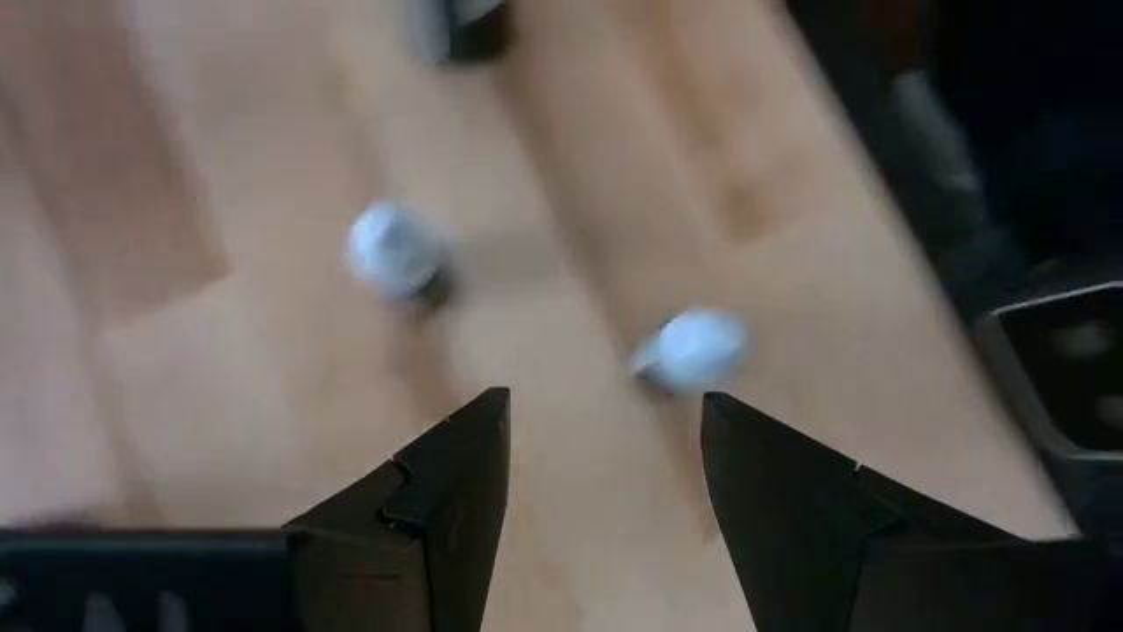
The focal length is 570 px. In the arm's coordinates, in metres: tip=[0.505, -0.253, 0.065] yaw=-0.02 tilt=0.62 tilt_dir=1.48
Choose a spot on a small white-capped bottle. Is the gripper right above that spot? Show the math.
Small white-capped bottle: pixel (692, 357)
Where the gripper would land: (595, 436)
Error right in the picture: about 0.017 m
Error up in the picture: about 0.013 m
Picture right, in the arm's axes = (cos(yaw), sin(yaw)) = (cos(-0.02), sin(-0.02)) = (1.000, -0.020)
Picture up, in the arm's axes = (-sin(yaw), cos(yaw)) = (0.020, 1.000)
Move = error right * picture right + error up * picture up = 0.017 * (1.000, -0.020) + 0.013 * (0.020, 1.000) = (0.017, 0.013) m
Target = tip + move = (0.505, -0.253) + (0.017, 0.013) = (0.522, -0.240) m
Distance to move = sqrt(0.017^2 + 0.013^2) = 0.021 m
Lined up (within 0.02 m)? 0.021 >= 0.02, so no
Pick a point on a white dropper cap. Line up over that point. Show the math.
White dropper cap: pixel (395, 251)
Where the gripper would land: (595, 436)
Error right in the picture: about -0.045 m
Error up in the picture: about 0.034 m
Picture right, in the arm's axes = (cos(yaw), sin(yaw)) = (cos(-0.02), sin(-0.02)) = (1.000, -0.020)
Picture up, in the arm's axes = (-sin(yaw), cos(yaw)) = (0.020, 1.000)
Move = error right * picture right + error up * picture up = -0.045 * (1.000, -0.020) + 0.034 * (0.020, 1.000) = (-0.044, 0.035) m
Target = tip + move = (0.505, -0.253) + (-0.044, 0.035) = (0.461, -0.218) m
Distance to move = sqrt((-0.044)^2 + 0.035^2) = 0.056 m
Lined up before the move (within 0.02 m)? 0.056 >= 0.02, so no
